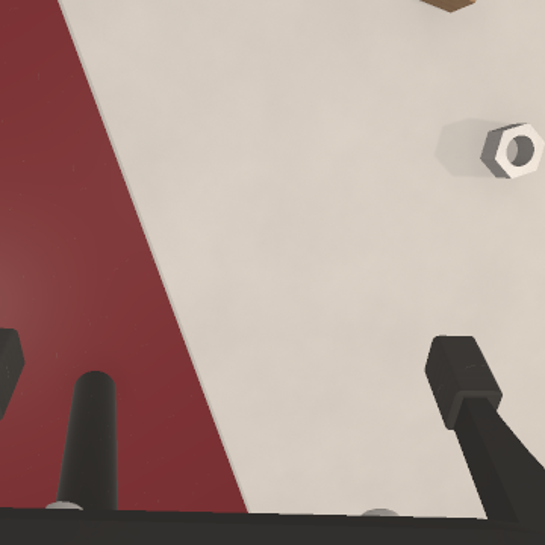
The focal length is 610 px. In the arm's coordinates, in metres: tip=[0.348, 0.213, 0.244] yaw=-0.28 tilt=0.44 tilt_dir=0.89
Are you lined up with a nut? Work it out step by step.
Nut: at (524, 153)
Going straight down, the gripper lands at: (146, 211)
Offset right in the picture ≈ 0.254 m
Offset up in the picture ≈ 0.039 m
Picture right, in the arm's axes = (cos(yaw), sin(yaw)) = (cos(-0.28), sin(-0.28)) = (0.961, -0.276)
Picture up, in the arm's axes = (-sin(yaw), cos(yaw)) = (0.276, 0.961)
Move = offset right * picture right + offset up * picture up = 0.254 * (0.961, -0.276) + 0.039 * (0.276, 0.961) = (0.255, -0.033) m
Goal = tip + move = (0.348, 0.213) + (0.255, -0.033) = (0.603, 0.180) m
Length of the move = sqrt(0.255^2 + (-0.033)^2) = 0.257 m
Lined up (within 0.02 m)? 0.257 >= 0.02, so no
